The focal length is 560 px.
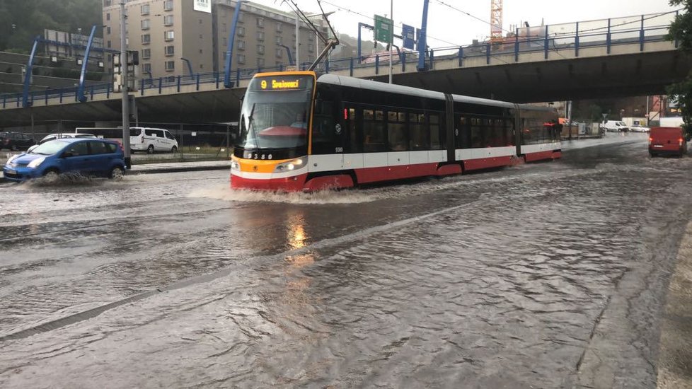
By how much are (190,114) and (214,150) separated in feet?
62.9

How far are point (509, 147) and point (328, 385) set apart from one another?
24073 mm

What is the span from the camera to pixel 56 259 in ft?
23.8

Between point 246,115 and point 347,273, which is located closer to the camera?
point 347,273

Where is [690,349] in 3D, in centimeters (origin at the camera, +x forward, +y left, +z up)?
(417, -258, -117)

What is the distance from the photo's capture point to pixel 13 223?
34.0ft

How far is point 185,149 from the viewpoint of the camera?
4353 cm

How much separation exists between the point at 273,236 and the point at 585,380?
5.97 meters

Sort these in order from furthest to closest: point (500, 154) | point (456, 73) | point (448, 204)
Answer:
point (456, 73) > point (500, 154) > point (448, 204)

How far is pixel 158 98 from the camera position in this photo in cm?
5531

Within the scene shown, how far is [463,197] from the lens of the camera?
1487 cm

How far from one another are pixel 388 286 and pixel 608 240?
4.67 meters

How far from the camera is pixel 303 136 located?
13.9m

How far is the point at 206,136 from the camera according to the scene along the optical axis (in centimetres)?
4762

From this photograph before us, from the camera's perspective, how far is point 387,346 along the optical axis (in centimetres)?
434

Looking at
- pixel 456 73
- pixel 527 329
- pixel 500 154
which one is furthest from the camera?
pixel 456 73

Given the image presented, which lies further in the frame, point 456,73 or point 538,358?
point 456,73

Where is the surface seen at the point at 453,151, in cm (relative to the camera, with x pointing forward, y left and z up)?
(2108, -406, 162)

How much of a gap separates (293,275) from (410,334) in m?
2.23

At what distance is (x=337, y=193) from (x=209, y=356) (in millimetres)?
10877

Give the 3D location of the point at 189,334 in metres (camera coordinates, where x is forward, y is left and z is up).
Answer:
(4.53, 1.28, -1.14)

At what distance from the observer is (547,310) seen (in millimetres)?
5266
